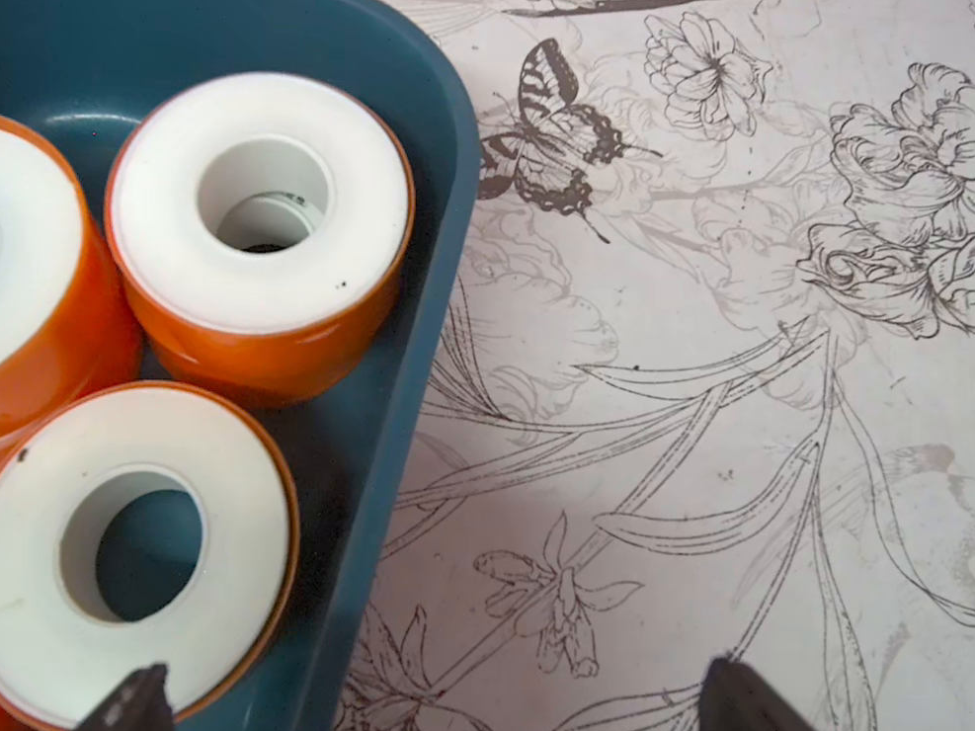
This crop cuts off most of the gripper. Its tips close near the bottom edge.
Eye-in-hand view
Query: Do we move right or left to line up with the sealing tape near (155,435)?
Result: Left
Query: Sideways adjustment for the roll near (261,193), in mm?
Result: Left: 49 mm
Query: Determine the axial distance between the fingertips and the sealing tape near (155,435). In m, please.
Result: 0.068 m
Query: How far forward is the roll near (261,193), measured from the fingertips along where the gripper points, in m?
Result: 0.110 m
